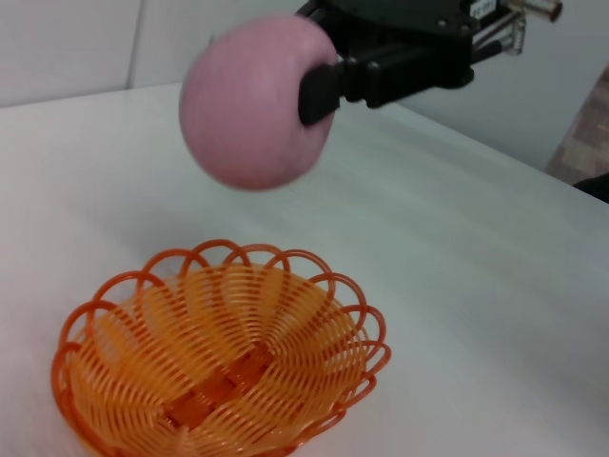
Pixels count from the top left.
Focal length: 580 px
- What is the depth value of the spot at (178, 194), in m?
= 0.429
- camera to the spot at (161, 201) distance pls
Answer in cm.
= 41.4
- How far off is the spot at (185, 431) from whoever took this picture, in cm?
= 24.2
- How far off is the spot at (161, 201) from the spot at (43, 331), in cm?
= 15.2
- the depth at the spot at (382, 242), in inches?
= 18.3
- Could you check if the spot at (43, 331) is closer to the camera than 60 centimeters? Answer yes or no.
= yes
